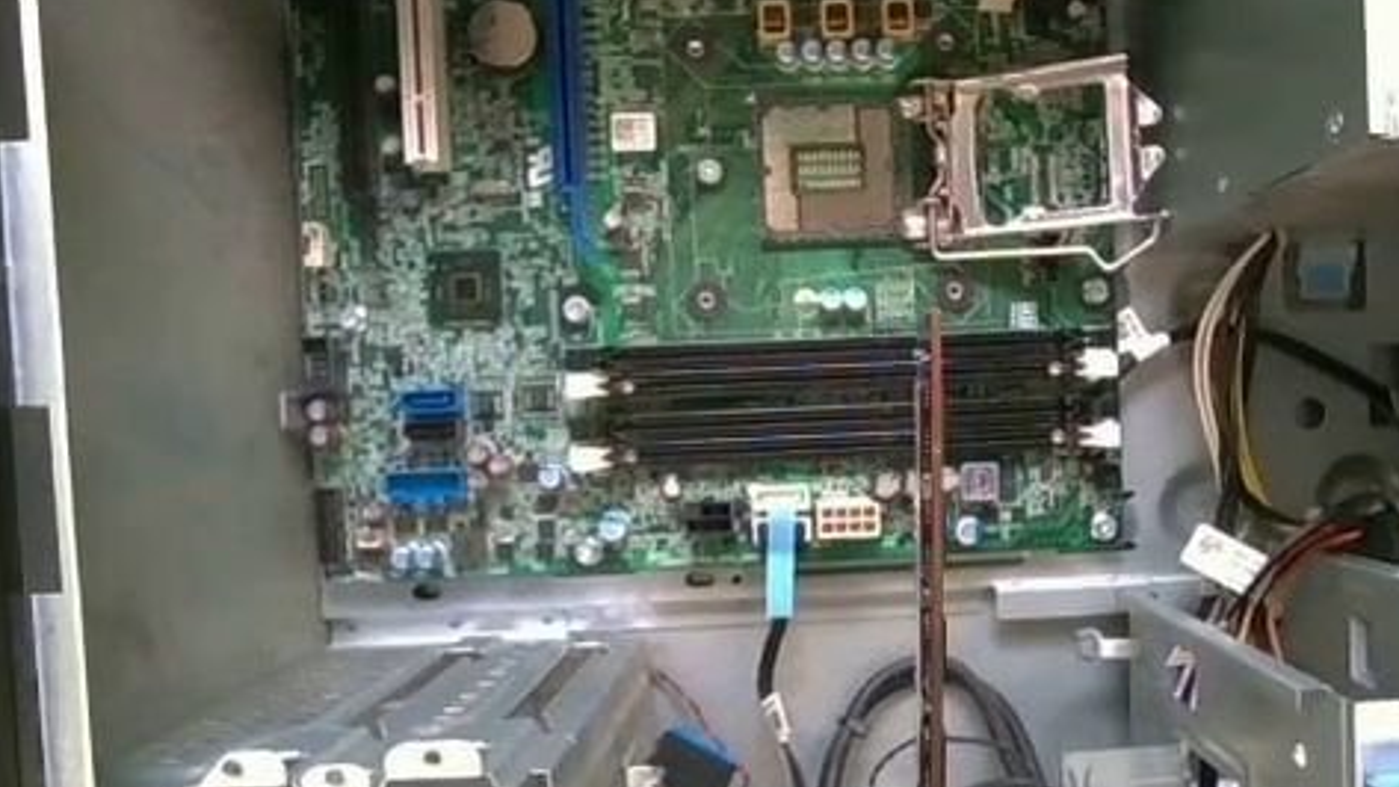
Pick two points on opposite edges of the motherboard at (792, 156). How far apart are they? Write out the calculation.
Physical span ≈ 24.4 cm
Edge pixels: (300, 166), (1117, 150)
Span in pixels = √((1117 - 300)² + (166 - 150)²) = 817 px
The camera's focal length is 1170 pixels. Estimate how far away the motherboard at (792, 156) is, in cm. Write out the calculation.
Distance = focal length · physical span / span in pixels = 1170 · 24.4 / 817 = 34.9 cm
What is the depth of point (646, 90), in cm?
35.0
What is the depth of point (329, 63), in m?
0.344
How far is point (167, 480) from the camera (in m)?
0.273
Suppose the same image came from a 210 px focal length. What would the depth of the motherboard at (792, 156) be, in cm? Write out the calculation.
Distance = focal length · physical span / span in pixels = 210 · 24.4 / 817 = 6.3 cm
